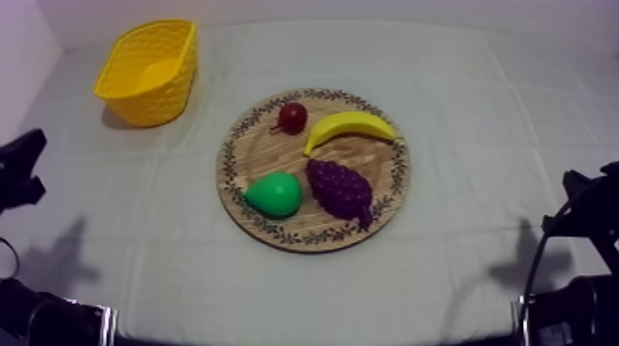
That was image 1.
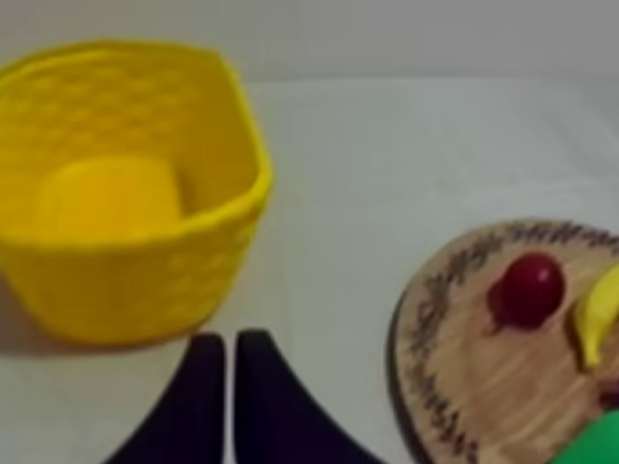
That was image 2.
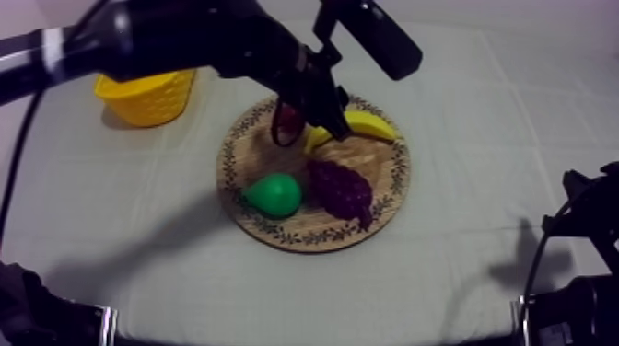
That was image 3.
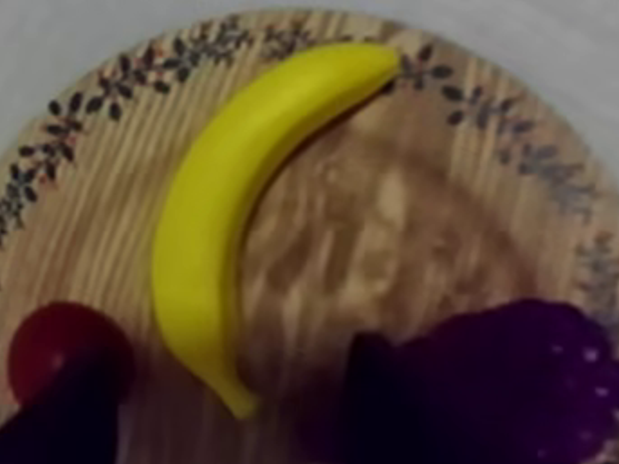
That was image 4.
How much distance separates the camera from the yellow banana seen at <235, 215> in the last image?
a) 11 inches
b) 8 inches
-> a
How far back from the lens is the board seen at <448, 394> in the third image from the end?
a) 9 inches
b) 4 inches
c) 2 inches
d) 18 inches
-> d
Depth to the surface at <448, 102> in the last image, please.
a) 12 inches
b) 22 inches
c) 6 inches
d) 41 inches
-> a
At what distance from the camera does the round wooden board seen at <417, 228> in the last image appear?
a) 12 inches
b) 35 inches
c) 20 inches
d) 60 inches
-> a
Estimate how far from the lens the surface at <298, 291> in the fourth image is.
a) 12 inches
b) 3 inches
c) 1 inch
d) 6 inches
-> a
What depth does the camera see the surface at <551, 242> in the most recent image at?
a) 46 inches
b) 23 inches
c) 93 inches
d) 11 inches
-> d
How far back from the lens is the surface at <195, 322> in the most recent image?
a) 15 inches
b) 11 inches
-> b
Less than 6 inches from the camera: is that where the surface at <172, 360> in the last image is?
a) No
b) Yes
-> a
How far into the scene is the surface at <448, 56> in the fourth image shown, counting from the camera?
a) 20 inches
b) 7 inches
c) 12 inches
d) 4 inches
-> c
